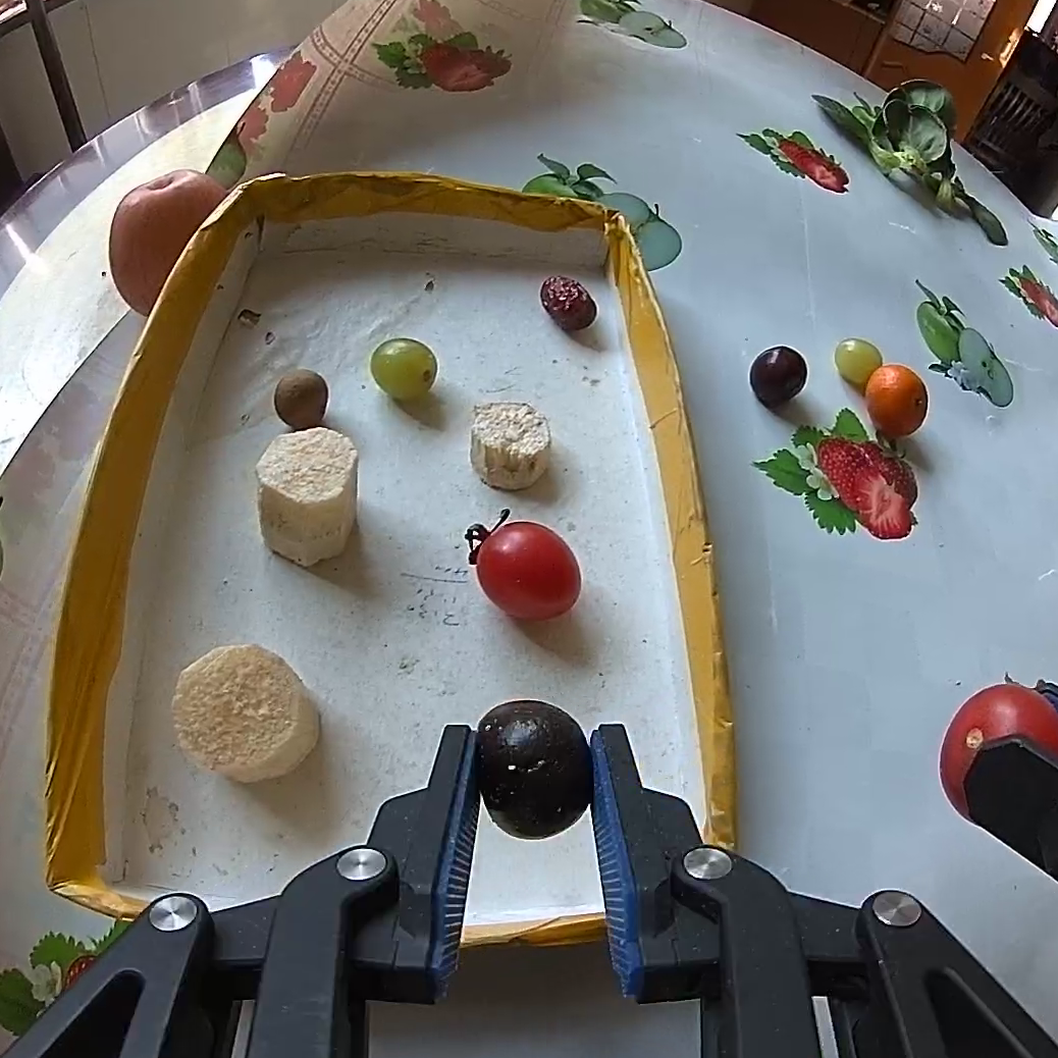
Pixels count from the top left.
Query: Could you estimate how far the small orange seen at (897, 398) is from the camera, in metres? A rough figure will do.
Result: It's roughly 0.26 metres from the lens.
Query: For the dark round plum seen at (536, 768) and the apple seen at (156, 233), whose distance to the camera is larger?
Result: The farther one is the apple.
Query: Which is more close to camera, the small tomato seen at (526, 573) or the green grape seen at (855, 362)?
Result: The small tomato sits closer.
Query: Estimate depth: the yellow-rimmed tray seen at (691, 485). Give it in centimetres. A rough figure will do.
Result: 20 centimetres or so.
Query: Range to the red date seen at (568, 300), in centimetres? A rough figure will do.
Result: Somewhere near 25 centimetres.
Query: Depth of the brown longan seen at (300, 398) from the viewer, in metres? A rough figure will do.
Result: I'd estimate 0.21 metres.
